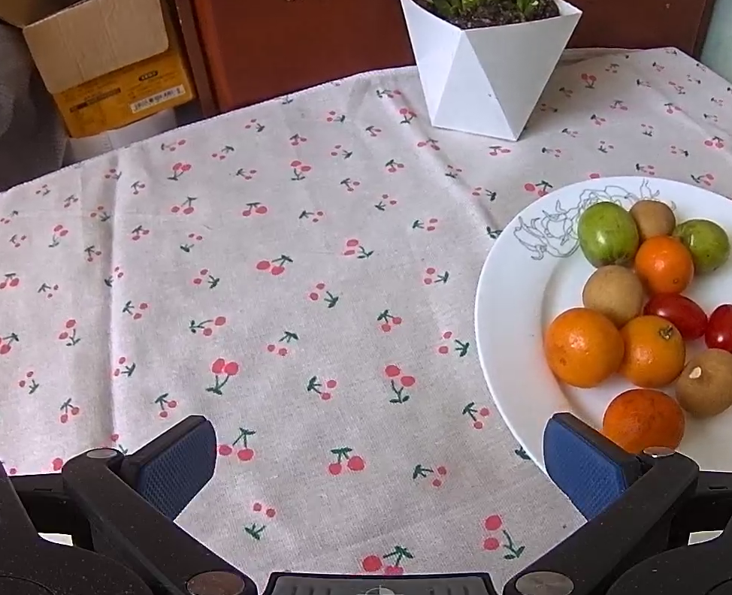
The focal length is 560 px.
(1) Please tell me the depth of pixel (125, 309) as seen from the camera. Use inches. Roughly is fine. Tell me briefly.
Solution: The depth is 10 inches.
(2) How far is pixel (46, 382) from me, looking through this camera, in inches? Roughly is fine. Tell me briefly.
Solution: It's roughly 9 inches from the lens.
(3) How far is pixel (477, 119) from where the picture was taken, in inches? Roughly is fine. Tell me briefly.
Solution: Around 13 inches.
